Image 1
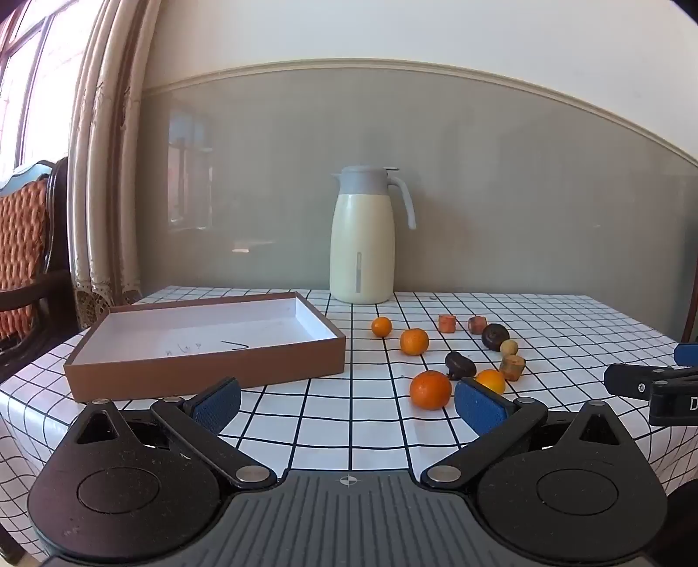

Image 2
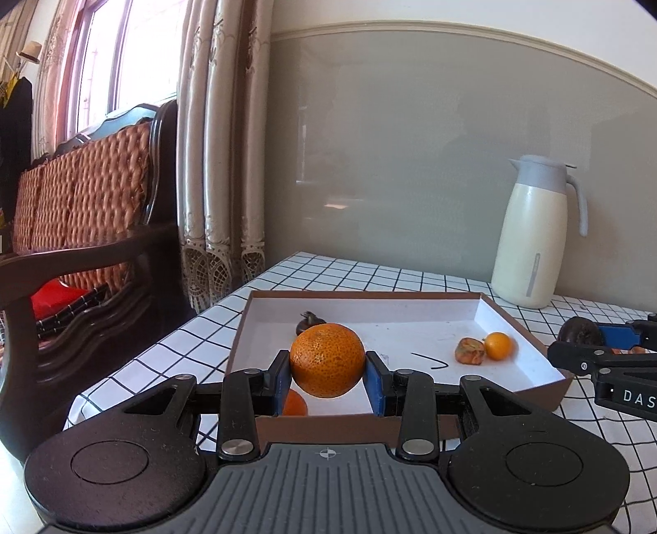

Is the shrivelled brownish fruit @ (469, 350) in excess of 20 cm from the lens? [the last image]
Yes
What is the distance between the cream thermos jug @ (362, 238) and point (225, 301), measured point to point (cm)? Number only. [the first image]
28.0
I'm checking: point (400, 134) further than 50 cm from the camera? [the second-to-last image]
Yes
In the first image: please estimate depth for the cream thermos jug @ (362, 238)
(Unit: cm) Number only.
61.8
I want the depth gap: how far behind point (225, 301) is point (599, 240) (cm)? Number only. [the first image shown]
21.8
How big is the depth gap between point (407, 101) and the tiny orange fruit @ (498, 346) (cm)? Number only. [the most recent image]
25.4
